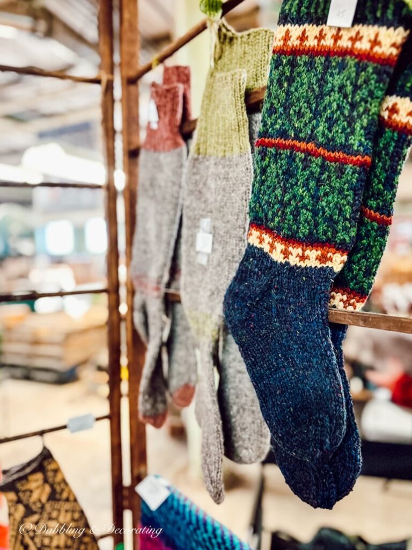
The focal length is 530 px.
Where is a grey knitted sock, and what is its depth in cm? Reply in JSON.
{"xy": [225, 229], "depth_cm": 54.8}
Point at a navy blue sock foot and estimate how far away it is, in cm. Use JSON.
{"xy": [288, 352], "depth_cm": 45.6}
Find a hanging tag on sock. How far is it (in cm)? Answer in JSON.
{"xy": [204, 241], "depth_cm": 57.2}
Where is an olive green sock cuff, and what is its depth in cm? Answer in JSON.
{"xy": [223, 116], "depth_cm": 53.7}
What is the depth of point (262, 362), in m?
0.480
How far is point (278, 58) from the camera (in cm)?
44.6
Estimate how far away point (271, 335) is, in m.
0.476
